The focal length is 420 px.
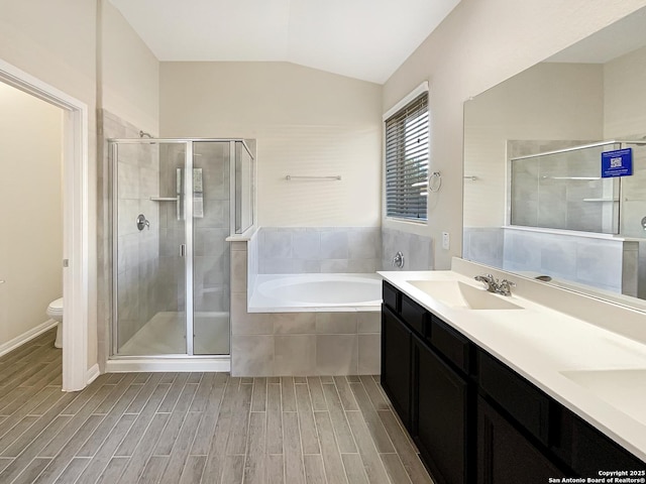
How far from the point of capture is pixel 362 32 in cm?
346

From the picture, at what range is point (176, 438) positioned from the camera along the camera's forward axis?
2297 mm

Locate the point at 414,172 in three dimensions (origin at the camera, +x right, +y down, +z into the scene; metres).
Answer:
(0.81, -0.61, 3.69)

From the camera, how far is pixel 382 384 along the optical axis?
2.67m

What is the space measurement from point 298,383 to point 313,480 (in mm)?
1110

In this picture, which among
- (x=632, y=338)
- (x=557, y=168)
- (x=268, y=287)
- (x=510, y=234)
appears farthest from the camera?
(x=268, y=287)

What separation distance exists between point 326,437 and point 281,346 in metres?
0.96

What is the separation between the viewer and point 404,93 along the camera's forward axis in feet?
12.6

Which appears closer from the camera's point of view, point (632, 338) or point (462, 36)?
point (632, 338)

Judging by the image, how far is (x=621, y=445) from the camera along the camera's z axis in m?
0.81

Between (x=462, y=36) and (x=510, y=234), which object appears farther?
(x=462, y=36)

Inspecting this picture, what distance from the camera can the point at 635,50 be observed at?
1426 mm

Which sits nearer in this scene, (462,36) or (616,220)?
(616,220)

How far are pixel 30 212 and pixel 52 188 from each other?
1.34ft

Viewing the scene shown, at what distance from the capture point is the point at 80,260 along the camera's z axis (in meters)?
2.89

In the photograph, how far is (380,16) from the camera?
10.3 feet

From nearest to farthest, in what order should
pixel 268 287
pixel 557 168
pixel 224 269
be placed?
pixel 557 168 → pixel 224 269 → pixel 268 287

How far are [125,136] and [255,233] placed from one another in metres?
1.41

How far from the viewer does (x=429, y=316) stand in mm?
1870

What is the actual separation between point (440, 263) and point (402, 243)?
90cm

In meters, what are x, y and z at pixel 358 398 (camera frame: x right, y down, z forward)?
(0.24, 1.05, 2.79)

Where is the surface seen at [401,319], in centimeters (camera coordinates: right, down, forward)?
(43, 43, 229)

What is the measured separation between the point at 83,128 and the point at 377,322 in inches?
99.4
